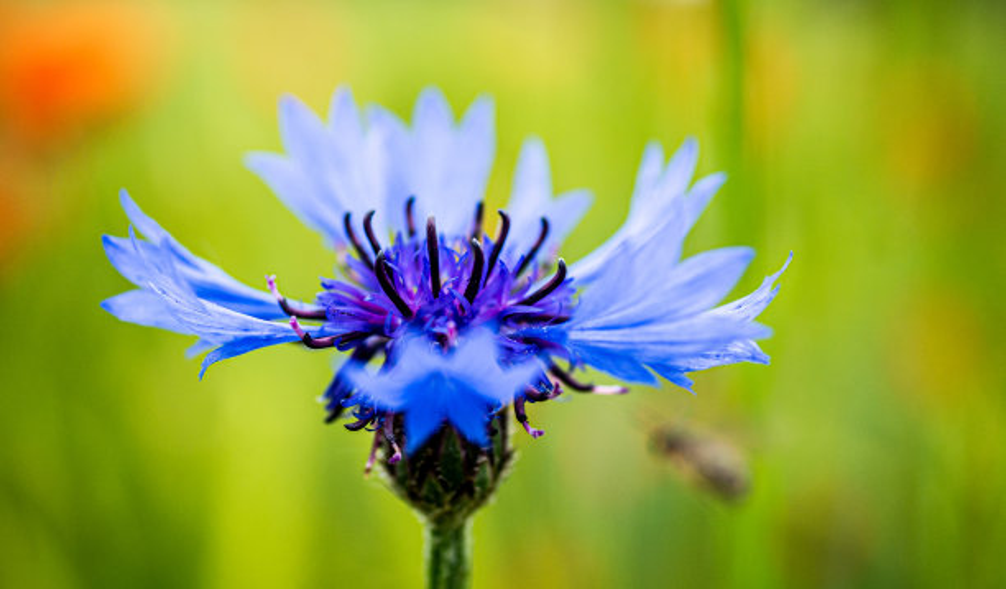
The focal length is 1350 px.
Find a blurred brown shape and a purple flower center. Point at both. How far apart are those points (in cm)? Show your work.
Blurred brown shape: pixel (704, 461), depth ≈ 10.7 cm
Purple flower center: pixel (438, 298), depth ≈ 8.7 cm
Gap across the image ≈ 2.4 cm
Depth gap = 10.7 − 8.7 = 2.0 cm
Distance = √(gap across the image² + depth gap²) = √(2.4² + 2.0²) = 3.1 cm
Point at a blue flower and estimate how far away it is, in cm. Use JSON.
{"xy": [459, 277], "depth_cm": 8.8}
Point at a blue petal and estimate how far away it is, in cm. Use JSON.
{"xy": [539, 203], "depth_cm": 10.0}
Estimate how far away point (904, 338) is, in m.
0.14
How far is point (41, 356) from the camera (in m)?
0.13
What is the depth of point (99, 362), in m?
0.13
